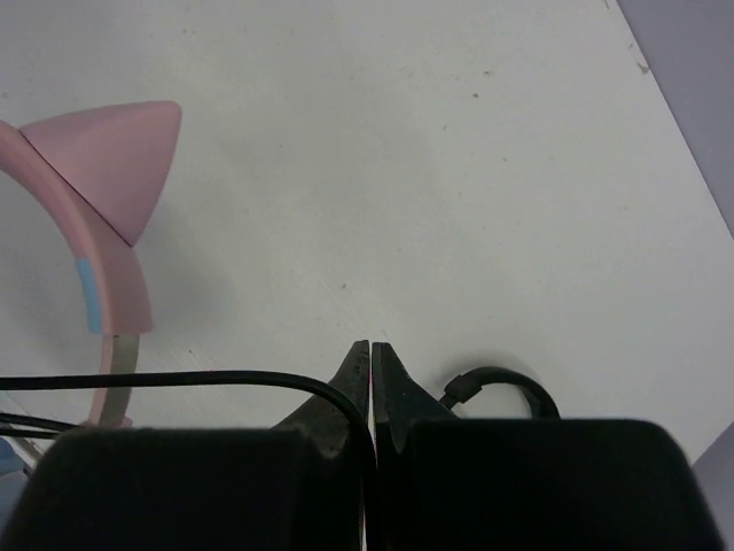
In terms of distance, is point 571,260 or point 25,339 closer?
point 25,339

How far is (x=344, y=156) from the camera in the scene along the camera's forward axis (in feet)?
1.357

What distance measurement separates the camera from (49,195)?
0.130m

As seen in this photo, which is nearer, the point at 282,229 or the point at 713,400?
the point at 282,229

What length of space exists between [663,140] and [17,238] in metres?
0.648

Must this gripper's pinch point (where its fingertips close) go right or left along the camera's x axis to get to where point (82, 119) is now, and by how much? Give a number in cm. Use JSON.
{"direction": "left", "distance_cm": 8.7}

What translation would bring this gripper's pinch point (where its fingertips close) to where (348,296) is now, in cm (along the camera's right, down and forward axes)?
(-2.1, -0.6, 27.5)

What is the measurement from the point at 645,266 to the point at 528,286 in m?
0.160

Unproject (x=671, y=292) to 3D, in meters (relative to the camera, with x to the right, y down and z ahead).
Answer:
(0.359, 0.016, 0.536)

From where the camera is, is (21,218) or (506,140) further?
(506,140)

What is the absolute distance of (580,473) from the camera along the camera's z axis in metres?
0.032

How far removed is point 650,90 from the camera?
50.6 cm

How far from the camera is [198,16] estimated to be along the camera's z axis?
0.371m

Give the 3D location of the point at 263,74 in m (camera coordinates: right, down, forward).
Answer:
(-0.095, -0.177, 0.388)

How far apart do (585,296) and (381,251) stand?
0.244 metres

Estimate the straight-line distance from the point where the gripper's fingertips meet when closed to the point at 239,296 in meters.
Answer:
0.273

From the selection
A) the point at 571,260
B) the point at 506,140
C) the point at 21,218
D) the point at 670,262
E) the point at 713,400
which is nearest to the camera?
the point at 21,218

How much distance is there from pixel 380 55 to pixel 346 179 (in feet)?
0.392

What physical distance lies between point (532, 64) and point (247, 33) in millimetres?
284

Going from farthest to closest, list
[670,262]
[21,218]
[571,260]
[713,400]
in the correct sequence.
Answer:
[713,400] → [670,262] → [571,260] → [21,218]

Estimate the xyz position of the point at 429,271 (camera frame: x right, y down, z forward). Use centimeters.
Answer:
(5.6, -0.7, 44.6)

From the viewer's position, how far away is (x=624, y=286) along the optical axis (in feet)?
1.689

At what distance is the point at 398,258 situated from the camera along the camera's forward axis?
436 mm

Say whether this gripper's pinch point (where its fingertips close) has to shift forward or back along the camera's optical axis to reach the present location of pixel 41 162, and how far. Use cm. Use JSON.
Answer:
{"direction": "back", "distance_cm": 1.8}

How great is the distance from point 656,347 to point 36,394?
2.086 feet

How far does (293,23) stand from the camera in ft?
1.287

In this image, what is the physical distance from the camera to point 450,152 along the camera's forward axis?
0.442 metres
